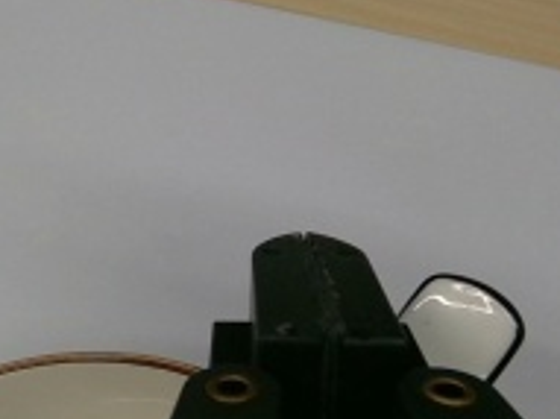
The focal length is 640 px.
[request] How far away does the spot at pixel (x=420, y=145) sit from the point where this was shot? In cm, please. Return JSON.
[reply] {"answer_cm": 24.0}
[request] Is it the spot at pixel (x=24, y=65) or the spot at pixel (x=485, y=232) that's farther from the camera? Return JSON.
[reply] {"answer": "spot at pixel (x=24, y=65)"}
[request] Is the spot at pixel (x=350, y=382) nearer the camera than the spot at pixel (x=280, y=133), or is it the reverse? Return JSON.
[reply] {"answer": "spot at pixel (x=350, y=382)"}
